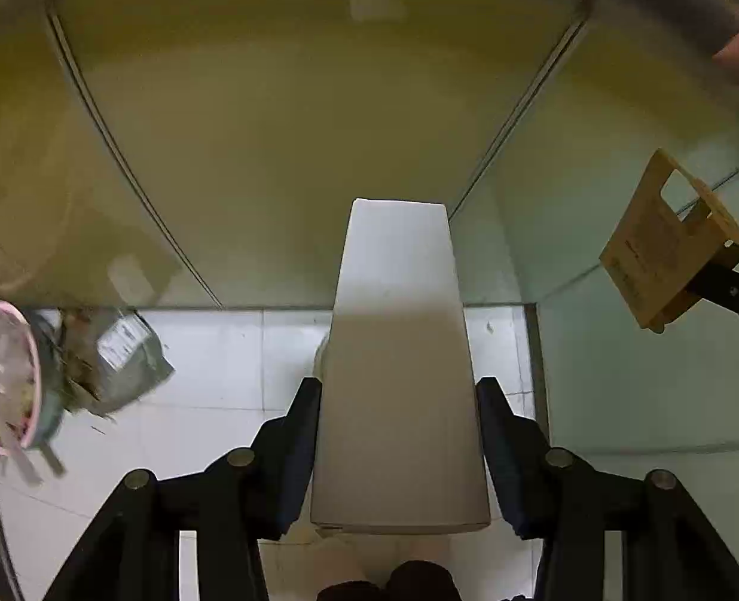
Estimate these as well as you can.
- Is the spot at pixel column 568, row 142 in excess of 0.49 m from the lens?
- No
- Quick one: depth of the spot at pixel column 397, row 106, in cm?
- ~23.8 cm
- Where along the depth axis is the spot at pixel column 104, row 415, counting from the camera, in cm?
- ~61.0 cm
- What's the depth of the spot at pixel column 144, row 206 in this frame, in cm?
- ~33.2 cm
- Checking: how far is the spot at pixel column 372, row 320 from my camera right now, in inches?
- ~4.9 in
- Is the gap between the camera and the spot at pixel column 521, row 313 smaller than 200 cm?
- Yes
